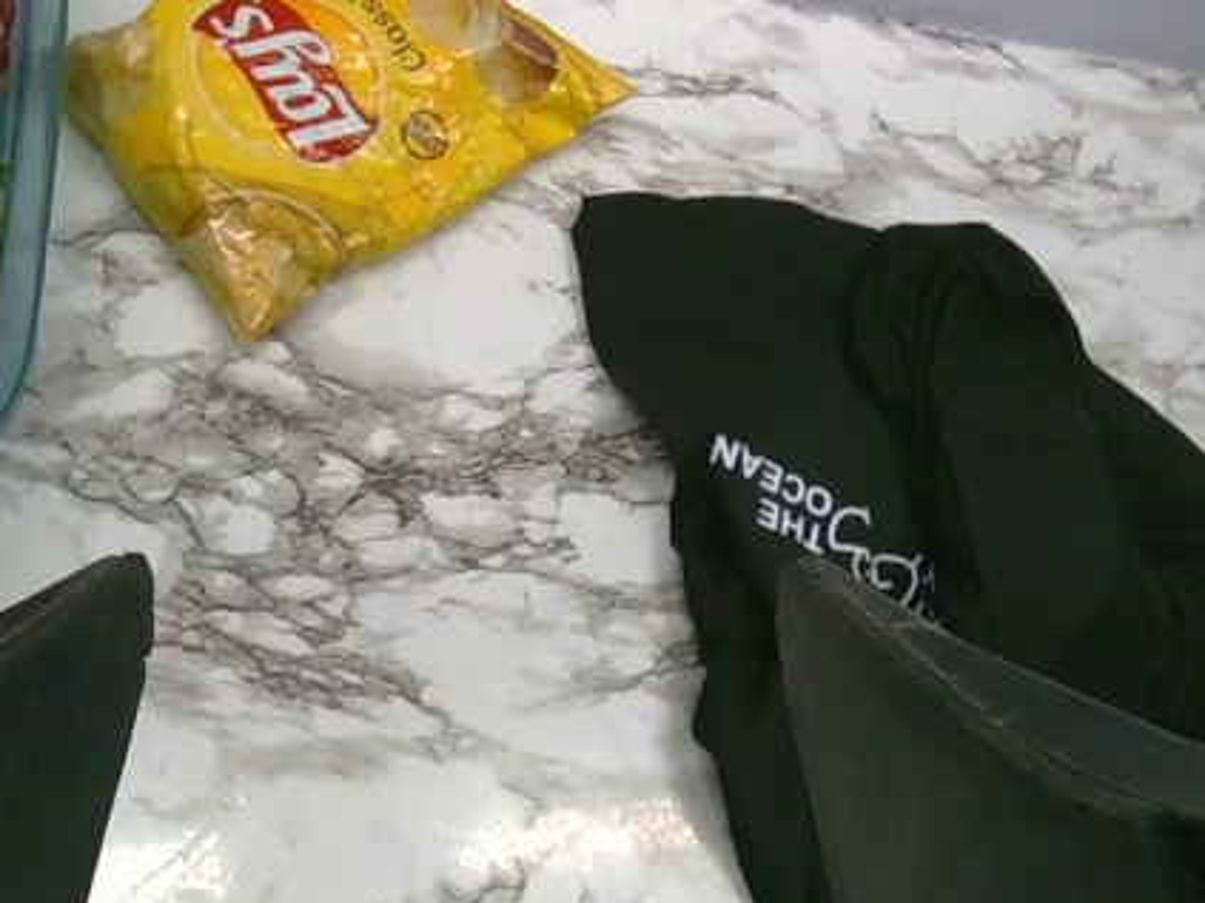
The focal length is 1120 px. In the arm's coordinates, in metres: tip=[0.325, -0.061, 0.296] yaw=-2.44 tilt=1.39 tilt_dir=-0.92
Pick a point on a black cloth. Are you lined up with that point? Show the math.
Black cloth: at (884, 403)
Going straight down, the gripper lands at: (272, 878)
Offset right in the picture ≈ 0.263 m
Offset up in the picture ≈ 0.217 m
Picture right, in the arm's axes = (cos(yaw), sin(yaw)) = (cos(-2.44), sin(-2.44)) = (-0.764, -0.645)
Picture up, in the arm's axes = (-sin(yaw), cos(yaw)) = (0.645, -0.764)
Move = offset right * picture right + offset up * picture up = 0.263 * (-0.764, -0.645) + 0.217 * (0.645, -0.764) = (-0.061, -0.335) m
Target = tip + move = (0.325, -0.061) + (-0.061, -0.335) = (0.264, -0.396) m
Distance to move = sqrt((-0.061)^2 + (-0.335)^2) = 0.341 m
Lined up (within 0.02 m)? 0.341 >= 0.02, so no
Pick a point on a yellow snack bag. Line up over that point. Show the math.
Yellow snack bag: at (326, 89)
Going straight down, the gripper lands at: (272, 878)
Offset right in the picture ≈ -0.012 m, after correcting for the viewing angle (in raw pixels, the point is right of the landing spot)
Offset up in the picture ≈ 0.320 m
Picture right, in the arm's axes = (cos(yaw), sin(yaw)) = (cos(-2.44), sin(-2.44)) = (-0.764, -0.645)
Picture up, in the arm's axes = (-sin(yaw), cos(yaw)) = (0.645, -0.764)
Move = offset right * picture right + offset up * picture up = -0.012 * (-0.764, -0.645) + 0.320 * (0.645, -0.764) = (0.216, -0.237) m
Target = tip + move = (0.325, -0.061) + (0.216, -0.237) = (0.541, -0.298) m
Distance to move = sqrt(0.216^2 + (-0.237)^2) = 0.321 m
Lined up before the move (within 0.02 m)? 0.321 >= 0.02, so no
